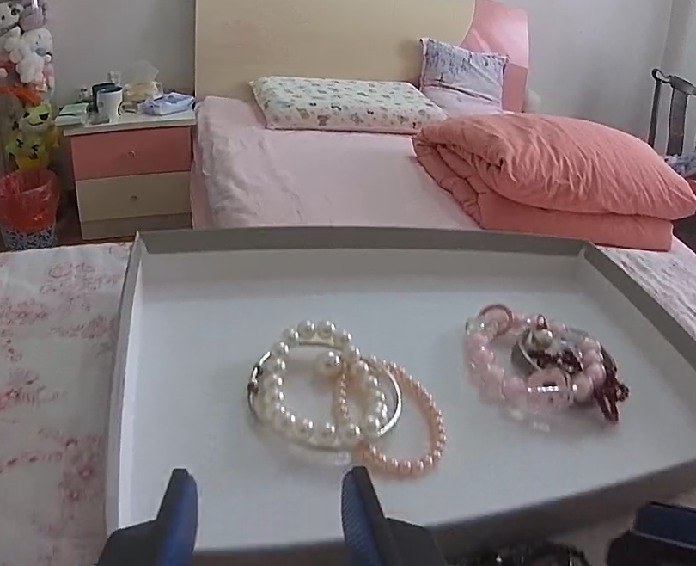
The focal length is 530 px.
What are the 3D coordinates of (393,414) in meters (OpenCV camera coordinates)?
(0.021, 0.056, 0.226)

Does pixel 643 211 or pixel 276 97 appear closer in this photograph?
pixel 643 211

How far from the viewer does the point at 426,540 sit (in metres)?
0.087

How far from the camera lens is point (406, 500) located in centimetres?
19.7

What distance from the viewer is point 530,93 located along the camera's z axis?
2372 mm

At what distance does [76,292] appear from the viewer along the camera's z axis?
0.952 feet

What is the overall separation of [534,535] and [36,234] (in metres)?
1.863

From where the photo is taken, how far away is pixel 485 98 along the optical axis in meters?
2.141

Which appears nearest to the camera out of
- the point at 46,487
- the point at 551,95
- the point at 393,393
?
the point at 46,487

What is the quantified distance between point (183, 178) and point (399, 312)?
65.75 inches

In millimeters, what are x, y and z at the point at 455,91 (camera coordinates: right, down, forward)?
(467, -806, 2096)

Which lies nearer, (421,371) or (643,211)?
(421,371)

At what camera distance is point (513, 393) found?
253mm

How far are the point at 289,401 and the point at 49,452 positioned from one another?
4.32 inches

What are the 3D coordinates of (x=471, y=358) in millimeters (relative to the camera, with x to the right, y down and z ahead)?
(66, 38, 274)

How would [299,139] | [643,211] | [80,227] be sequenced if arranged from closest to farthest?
[643,211] < [299,139] < [80,227]

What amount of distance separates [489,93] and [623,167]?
3.495 ft

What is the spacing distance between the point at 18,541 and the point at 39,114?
1942 millimetres

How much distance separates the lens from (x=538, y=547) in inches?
7.10

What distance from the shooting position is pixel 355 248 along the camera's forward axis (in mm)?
333

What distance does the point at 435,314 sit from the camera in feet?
1.035

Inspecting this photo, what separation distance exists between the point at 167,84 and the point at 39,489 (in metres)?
2.065

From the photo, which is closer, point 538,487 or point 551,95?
point 538,487
